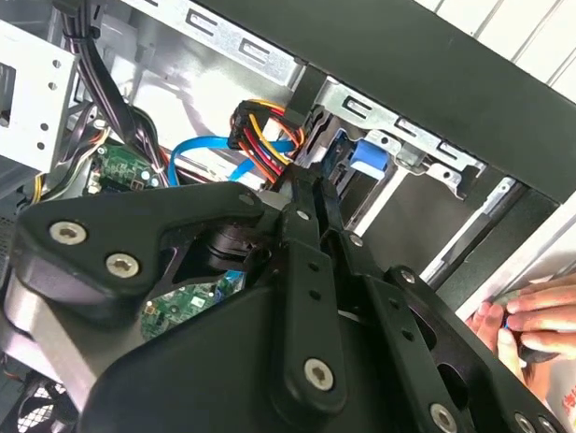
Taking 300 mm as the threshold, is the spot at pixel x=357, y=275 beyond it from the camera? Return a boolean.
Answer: False
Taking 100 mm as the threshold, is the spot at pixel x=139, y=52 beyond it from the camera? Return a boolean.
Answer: True
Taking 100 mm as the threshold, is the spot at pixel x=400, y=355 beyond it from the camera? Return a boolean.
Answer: False
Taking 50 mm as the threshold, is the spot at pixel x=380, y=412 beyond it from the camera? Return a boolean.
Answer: True
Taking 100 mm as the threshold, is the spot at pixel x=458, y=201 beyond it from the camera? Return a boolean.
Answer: True
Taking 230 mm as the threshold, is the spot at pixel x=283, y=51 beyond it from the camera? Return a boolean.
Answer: False
